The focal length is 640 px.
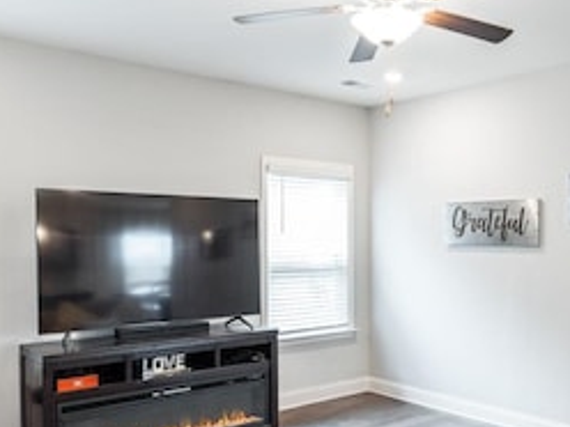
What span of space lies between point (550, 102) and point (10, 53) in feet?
11.7

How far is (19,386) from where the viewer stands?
14.1 ft

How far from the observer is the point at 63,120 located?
4533 millimetres

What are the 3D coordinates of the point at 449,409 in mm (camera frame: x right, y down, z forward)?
(1354, 1599, 5034)

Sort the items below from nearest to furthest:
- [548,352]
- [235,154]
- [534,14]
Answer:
[534,14] → [548,352] → [235,154]

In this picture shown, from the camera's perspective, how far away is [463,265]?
5016mm

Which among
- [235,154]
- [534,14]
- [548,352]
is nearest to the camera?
[534,14]

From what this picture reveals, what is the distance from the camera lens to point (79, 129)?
180 inches

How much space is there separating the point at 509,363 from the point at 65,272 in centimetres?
312

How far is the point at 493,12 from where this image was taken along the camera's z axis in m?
3.37

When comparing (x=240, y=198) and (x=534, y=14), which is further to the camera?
(x=240, y=198)

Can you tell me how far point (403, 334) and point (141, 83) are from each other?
293cm

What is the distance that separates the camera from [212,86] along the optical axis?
5.12 metres

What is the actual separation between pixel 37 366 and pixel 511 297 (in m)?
3.17

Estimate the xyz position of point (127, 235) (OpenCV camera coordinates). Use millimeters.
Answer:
(-975, 147, 4408)

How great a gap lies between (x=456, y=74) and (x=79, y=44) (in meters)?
2.56

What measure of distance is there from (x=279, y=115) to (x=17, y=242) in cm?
218

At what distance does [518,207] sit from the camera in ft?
14.9

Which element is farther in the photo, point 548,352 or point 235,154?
point 235,154

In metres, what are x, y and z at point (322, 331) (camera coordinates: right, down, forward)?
(0.36, 1.03, 5.57)

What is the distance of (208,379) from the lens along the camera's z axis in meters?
4.39

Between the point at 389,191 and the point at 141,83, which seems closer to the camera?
the point at 141,83

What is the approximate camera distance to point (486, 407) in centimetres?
477
